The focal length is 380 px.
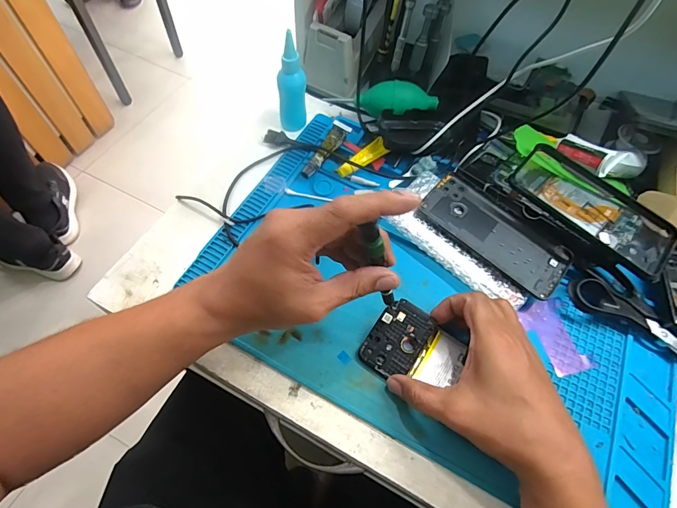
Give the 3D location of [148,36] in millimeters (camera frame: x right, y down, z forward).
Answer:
(-849, -967, 1684)

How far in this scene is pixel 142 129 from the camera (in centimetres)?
154.8

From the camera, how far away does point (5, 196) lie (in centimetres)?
106.5

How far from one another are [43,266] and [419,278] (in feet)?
4.065

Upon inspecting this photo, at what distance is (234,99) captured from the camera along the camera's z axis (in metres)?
1.880

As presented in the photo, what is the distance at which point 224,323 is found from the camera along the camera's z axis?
0.286 meters

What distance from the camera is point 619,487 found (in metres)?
0.321

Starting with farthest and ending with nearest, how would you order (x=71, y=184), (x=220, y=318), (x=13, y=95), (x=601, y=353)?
(x=71, y=184) > (x=13, y=95) > (x=601, y=353) > (x=220, y=318)

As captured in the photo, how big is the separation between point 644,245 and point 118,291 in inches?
22.00

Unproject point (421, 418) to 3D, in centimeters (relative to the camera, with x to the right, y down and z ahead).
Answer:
(7.4, 14.6, 33.7)

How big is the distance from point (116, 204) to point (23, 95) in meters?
0.407

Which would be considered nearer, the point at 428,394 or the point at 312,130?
the point at 428,394

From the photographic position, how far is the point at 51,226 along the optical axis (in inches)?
46.21

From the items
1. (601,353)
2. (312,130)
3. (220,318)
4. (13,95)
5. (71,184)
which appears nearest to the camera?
(220,318)

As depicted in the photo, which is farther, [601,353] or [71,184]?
[71,184]

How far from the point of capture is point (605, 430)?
342 millimetres

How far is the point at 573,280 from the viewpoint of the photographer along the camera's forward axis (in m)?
0.392

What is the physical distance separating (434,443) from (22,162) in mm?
1263

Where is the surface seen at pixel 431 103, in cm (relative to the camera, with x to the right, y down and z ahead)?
(11.7, -18.9, 47.6)

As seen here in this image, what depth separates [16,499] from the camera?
2.955 ft

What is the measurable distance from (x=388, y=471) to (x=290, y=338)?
0.143m

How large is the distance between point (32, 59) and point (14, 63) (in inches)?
2.61

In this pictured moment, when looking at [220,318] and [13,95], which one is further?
[13,95]
